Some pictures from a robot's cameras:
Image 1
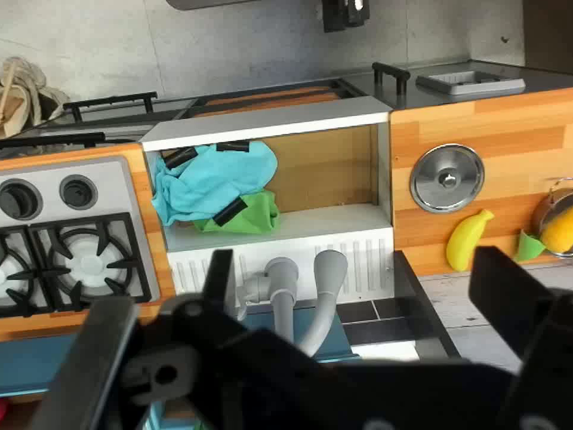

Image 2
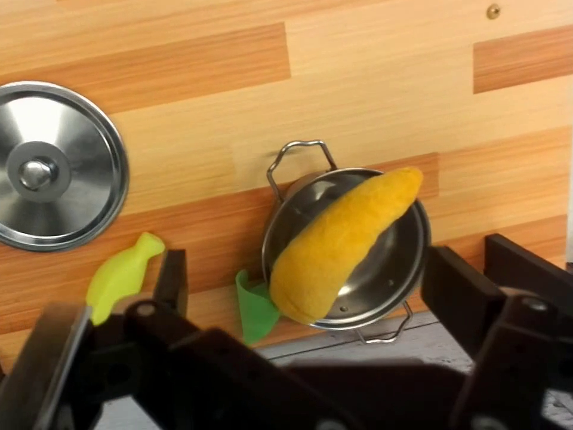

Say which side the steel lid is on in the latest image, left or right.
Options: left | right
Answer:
left
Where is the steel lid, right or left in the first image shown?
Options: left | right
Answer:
right
